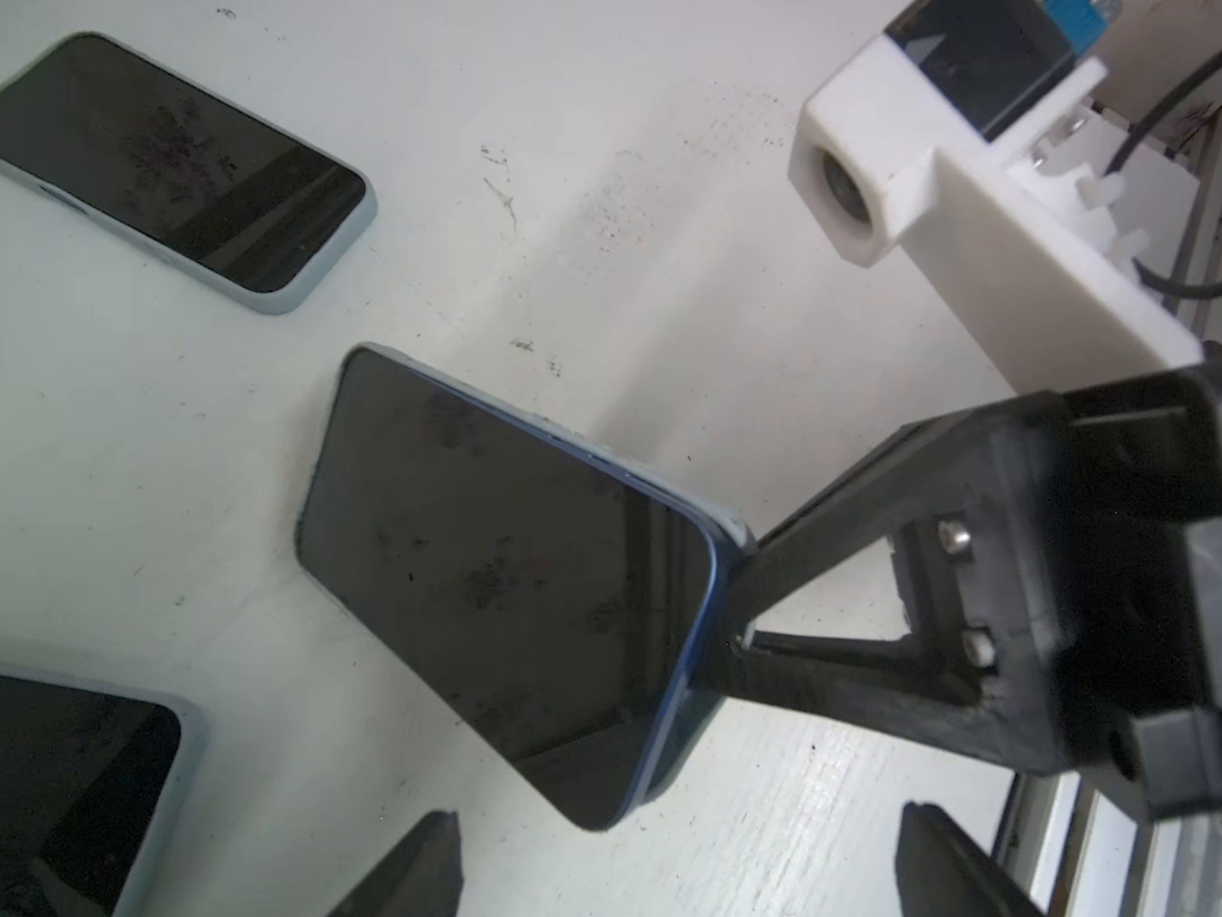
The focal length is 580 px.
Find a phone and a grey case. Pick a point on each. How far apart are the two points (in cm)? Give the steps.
Phone: pixel (113, 134), depth ~ 24.5 cm
Grey case: pixel (279, 299), depth ~ 23.9 cm
Gap across the image ~ 10.0 cm
Depth gap = 24.5 - 23.9 = 0.6 cm
Total distance = sqrt(gap across the image**2 + depth gap**2) = sqrt(10.0**2 + 0.6**2) = 10.0 cm
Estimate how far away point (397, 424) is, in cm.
17.0
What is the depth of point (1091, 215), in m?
0.109
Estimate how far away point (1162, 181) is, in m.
0.377
